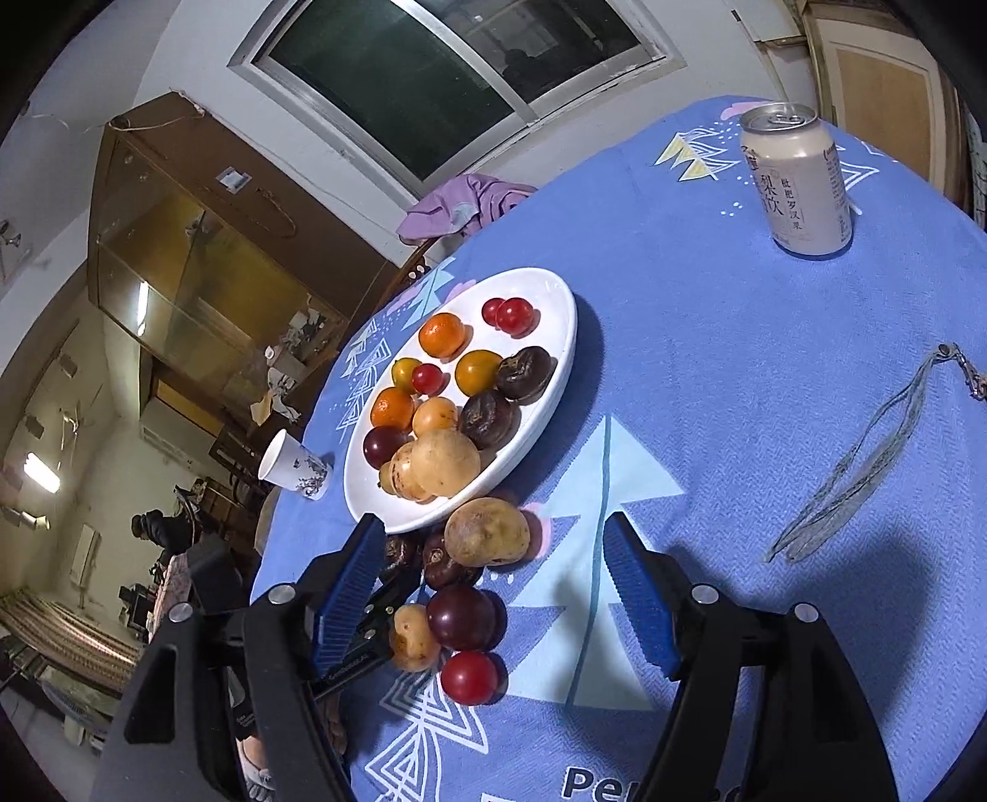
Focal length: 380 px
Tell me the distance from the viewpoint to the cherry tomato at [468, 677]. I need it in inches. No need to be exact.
Roughly 6in.
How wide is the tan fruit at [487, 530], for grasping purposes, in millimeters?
Probably around 46mm.
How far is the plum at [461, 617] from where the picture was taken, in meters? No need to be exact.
0.18m from the camera.
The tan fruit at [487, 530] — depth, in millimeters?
Somewhere near 187mm.
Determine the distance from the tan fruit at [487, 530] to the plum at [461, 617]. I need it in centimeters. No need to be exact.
That's roughly 5cm.
